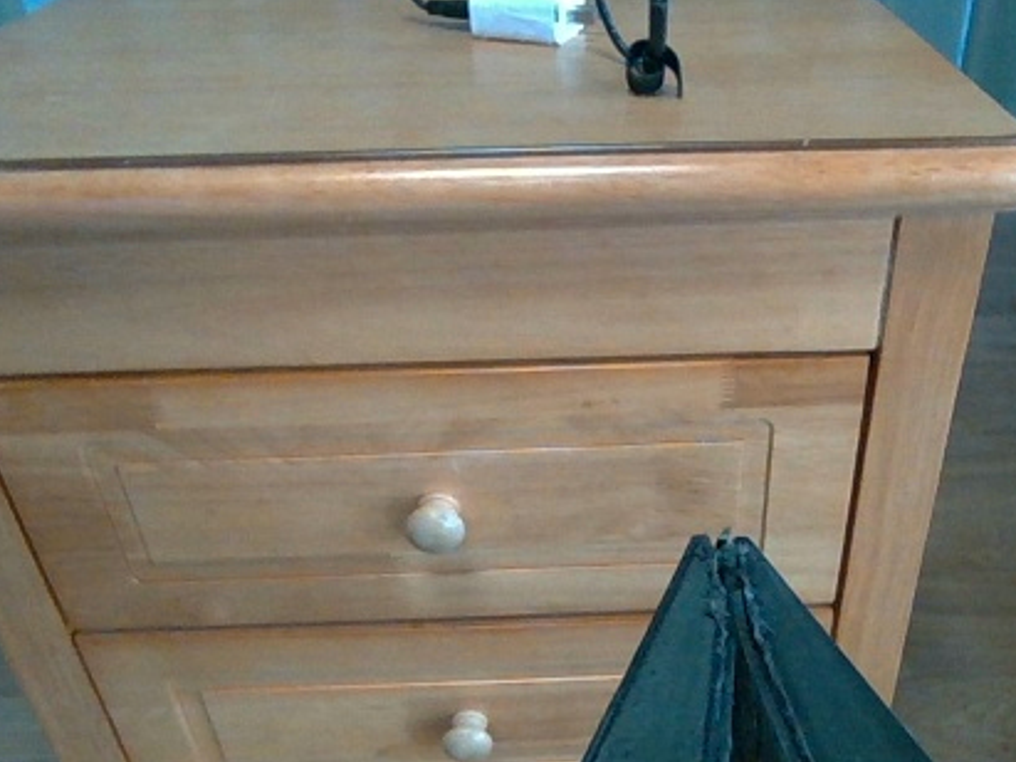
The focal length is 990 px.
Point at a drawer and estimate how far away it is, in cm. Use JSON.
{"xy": [196, 500], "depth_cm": 43.3}
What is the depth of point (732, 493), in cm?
44.4
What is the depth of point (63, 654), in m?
0.481
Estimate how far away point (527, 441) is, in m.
0.423
